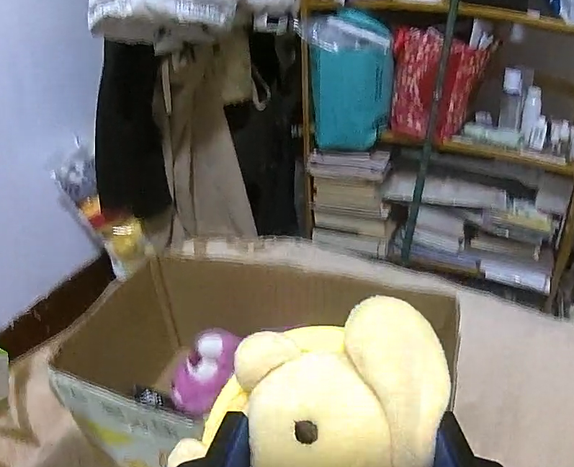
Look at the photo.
> How far from the camera would you say the yellow plush toy seen at (335, 442) is? Tell me briefly.
Measured from the camera, the yellow plush toy seen at (335, 442) is 4 inches away.
> Depth to the point at (77, 112), please. Tell me briefly.
In camera coordinates, the point at (77, 112) has a depth of 44 inches.
> How far from the camera would you say the point at (89, 295) is? Tell me briefly.
The distance from the camera to the point at (89, 295) is 51 inches.
> Let me know the depth of the point at (166, 117). Tell me briefly.
The point at (166, 117) sits 40 inches from the camera.
> How much larger is the depth of the point at (570, 279) than that of the point at (138, 11)? Tell me briefly.
The extra depth of the point at (570, 279) over the point at (138, 11) is 13 inches.
